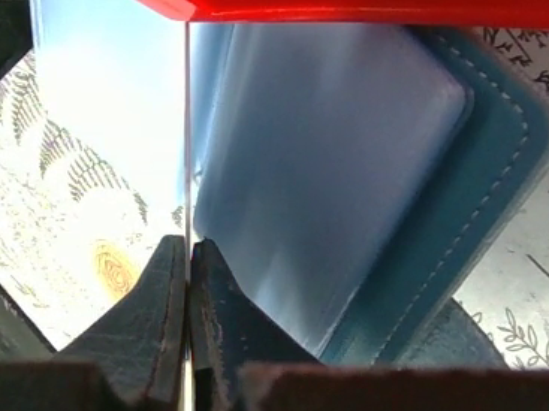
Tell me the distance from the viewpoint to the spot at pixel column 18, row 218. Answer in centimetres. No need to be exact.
30 cm.

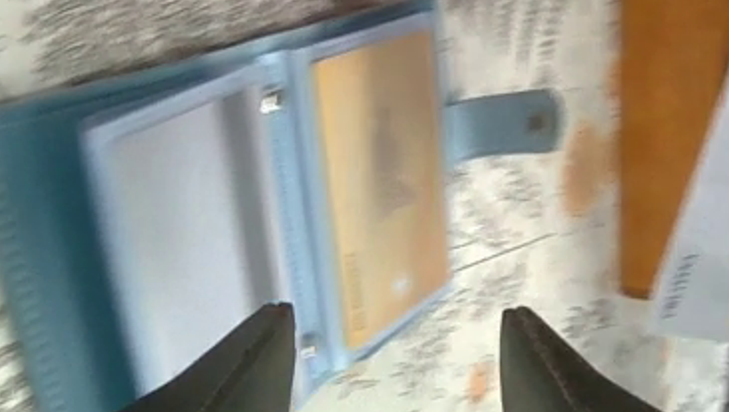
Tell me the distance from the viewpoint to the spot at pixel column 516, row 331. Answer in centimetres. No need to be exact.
13 cm.

